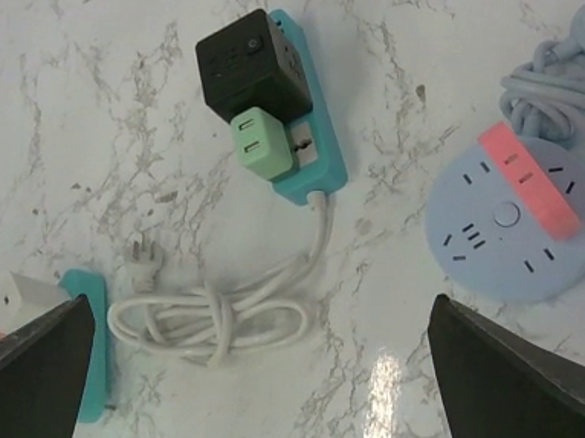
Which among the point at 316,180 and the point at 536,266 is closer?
the point at 536,266

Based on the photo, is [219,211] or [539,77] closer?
[539,77]

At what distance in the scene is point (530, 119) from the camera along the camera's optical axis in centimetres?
37.4

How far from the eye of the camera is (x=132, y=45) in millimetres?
615

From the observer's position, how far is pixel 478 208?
370 mm

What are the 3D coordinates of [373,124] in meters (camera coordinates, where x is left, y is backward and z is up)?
(-0.061, -0.455, 0.071)

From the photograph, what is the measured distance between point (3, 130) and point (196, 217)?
0.329m

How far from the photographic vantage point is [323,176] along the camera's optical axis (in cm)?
43.0

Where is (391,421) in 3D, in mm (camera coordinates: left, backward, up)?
(-65, -392, -133)

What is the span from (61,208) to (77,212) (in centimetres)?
2.6

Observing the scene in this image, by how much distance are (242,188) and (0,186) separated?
0.336m

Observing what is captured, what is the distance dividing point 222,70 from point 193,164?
13.3 centimetres

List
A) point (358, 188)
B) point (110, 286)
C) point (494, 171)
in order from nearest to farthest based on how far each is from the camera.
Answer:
1. point (494, 171)
2. point (358, 188)
3. point (110, 286)

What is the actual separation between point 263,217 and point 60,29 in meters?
0.388

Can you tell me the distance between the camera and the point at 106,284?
1.793ft

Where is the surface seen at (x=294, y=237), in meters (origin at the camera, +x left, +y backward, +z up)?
(-0.001, -0.464, -0.014)

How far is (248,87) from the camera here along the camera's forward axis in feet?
1.327

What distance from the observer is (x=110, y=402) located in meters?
0.509

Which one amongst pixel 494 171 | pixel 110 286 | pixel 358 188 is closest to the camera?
pixel 494 171

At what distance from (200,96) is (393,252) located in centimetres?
24.2

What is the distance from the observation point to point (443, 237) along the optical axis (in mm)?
377

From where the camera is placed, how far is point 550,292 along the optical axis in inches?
13.61

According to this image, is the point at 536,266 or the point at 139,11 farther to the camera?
the point at 139,11
